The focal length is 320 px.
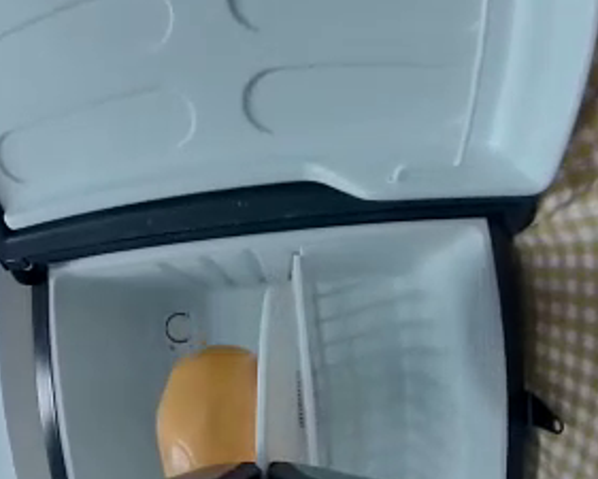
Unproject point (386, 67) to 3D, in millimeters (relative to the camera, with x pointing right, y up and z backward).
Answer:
(51, 101, -181)

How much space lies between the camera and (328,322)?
0.46 metres

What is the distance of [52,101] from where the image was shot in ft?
0.55

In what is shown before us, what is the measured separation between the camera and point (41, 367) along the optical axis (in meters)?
0.23

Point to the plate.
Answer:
[271, 373]

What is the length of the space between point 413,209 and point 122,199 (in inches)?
8.70

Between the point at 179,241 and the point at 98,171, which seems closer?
the point at 98,171

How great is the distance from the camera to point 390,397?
1.411 ft

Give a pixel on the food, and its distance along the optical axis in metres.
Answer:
[207, 407], 0.121 metres

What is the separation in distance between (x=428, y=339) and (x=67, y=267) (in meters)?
0.43

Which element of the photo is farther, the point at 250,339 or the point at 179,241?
the point at 250,339

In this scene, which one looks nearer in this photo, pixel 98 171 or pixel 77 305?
pixel 98 171

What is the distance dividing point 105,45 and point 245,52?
0.08m

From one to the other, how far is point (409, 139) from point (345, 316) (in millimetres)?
310

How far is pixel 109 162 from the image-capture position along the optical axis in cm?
19.4

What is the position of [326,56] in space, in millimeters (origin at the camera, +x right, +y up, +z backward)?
(16, 104, -177)

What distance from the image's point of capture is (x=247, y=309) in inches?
17.91

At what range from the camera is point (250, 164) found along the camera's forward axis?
206 millimetres

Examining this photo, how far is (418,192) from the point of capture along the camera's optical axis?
18.5 centimetres
